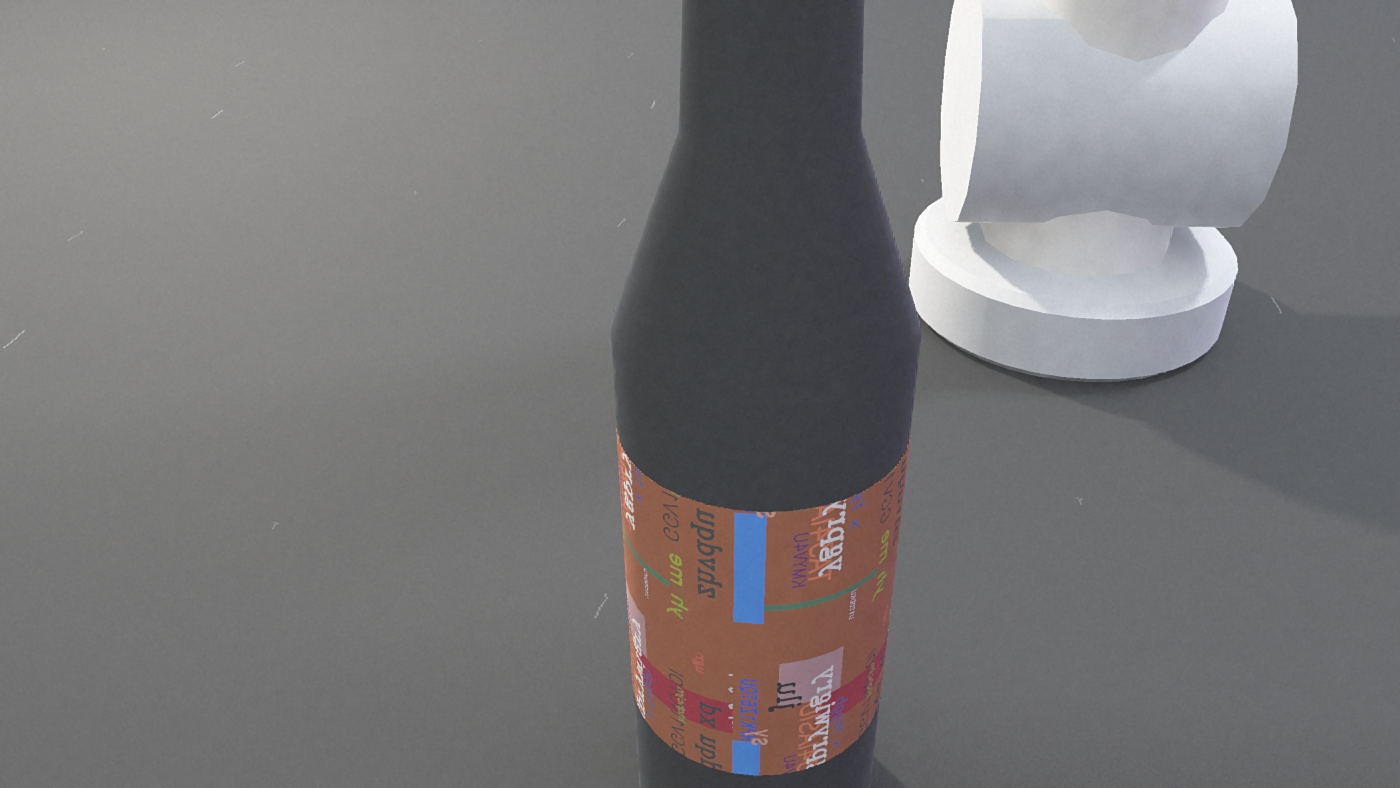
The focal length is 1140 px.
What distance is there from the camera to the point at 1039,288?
44.4cm

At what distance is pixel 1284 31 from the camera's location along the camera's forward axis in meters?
0.400

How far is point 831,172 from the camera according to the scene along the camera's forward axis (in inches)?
7.45

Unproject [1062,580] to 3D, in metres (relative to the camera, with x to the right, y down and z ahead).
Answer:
(0.114, 0.059, 0.359)

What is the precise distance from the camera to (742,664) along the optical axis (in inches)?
9.13

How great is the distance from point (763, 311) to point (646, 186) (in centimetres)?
43.7

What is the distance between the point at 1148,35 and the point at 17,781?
417mm

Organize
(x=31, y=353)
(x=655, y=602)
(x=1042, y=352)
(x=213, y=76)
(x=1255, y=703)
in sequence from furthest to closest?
(x=213, y=76) > (x=31, y=353) > (x=1042, y=352) > (x=1255, y=703) > (x=655, y=602)

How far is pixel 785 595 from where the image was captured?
0.725ft

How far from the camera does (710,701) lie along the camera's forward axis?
241 mm

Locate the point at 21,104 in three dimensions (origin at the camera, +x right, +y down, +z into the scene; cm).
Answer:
(-43.9, -18.7, 73.6)

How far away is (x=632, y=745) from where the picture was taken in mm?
307

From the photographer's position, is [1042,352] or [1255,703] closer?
[1255,703]

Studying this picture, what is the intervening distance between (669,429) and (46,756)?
0.713ft

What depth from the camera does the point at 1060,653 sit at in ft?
1.093

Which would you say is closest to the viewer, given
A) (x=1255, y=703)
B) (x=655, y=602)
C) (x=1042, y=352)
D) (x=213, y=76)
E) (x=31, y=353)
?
(x=655, y=602)

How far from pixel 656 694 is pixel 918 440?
0.198 metres

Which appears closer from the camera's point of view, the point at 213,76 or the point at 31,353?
the point at 31,353

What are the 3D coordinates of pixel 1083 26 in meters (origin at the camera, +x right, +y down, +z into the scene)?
(0.135, -0.130, 0.402)

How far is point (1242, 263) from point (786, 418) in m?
0.419

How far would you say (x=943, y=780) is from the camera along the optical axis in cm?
29.7

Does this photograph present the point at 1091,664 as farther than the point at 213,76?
No

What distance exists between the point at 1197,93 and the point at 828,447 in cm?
27.6
